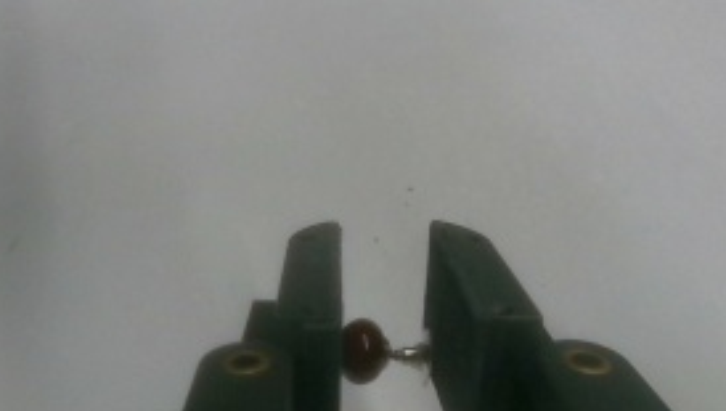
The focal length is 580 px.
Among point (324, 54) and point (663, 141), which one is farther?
point (324, 54)

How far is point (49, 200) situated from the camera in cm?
17.8

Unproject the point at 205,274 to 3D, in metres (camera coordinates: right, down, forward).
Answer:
(-0.046, 0.020, 0.164)

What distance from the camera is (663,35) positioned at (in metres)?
0.23

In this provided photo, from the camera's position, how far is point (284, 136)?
0.637 feet

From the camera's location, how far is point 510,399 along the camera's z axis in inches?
2.94

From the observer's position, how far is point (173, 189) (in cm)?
18.1

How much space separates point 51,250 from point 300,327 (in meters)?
0.13

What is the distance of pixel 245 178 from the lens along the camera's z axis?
0.18 metres

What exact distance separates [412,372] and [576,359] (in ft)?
0.27

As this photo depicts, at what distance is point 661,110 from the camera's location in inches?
8.04

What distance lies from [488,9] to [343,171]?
99 millimetres

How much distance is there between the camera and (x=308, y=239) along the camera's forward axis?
0.10m

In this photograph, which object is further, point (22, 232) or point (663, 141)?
point (663, 141)

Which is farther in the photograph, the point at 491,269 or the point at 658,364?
the point at 658,364

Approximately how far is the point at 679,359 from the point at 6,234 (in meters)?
0.20

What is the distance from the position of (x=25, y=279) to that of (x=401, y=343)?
0.361ft

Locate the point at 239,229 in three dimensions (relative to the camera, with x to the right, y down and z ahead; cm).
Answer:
(-3.7, 0.7, 17.3)

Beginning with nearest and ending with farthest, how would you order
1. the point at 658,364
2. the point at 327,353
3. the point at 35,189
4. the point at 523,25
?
the point at 327,353, the point at 658,364, the point at 35,189, the point at 523,25

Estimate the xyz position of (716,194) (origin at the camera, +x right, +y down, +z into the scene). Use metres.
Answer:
(0.109, -0.003, 0.184)

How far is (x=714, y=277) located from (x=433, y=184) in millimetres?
84

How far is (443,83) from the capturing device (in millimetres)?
210

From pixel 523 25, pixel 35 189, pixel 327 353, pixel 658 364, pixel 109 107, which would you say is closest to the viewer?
pixel 327 353
